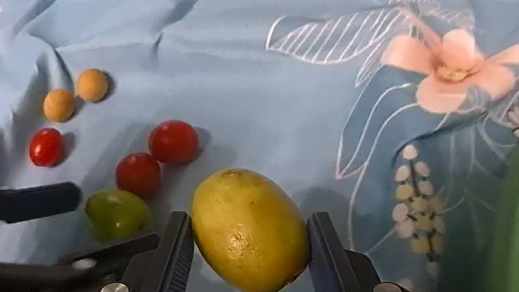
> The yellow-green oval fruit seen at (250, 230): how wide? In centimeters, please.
Approx. 4.2 cm.
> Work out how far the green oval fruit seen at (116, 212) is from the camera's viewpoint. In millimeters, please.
Approx. 180 mm.
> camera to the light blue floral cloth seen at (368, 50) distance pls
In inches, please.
Approx. 8.9 in.
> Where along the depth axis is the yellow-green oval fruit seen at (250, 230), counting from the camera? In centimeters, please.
Approx. 10.3 cm.
